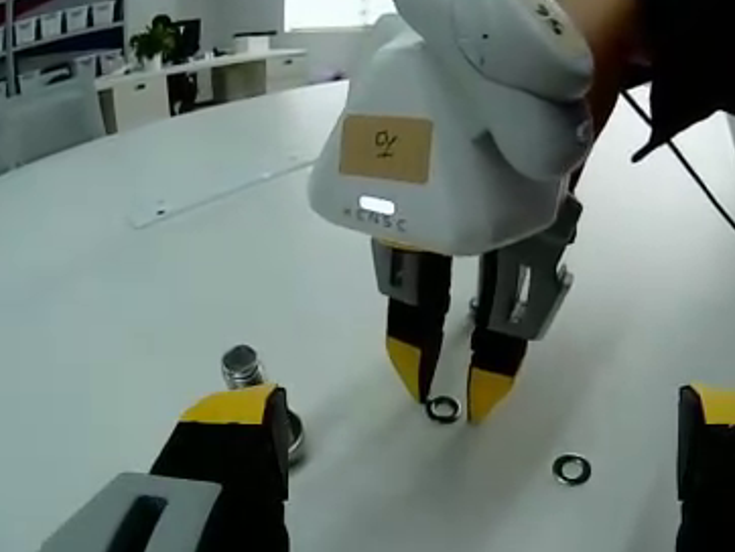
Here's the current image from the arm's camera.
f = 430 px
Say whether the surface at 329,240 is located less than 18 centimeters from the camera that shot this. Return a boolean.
False
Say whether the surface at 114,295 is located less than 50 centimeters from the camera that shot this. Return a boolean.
True
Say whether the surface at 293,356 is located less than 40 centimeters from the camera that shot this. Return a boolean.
True
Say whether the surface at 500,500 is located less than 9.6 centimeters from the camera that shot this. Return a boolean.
False
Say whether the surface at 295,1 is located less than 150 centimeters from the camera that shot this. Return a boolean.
False
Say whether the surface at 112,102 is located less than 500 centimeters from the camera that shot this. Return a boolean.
True
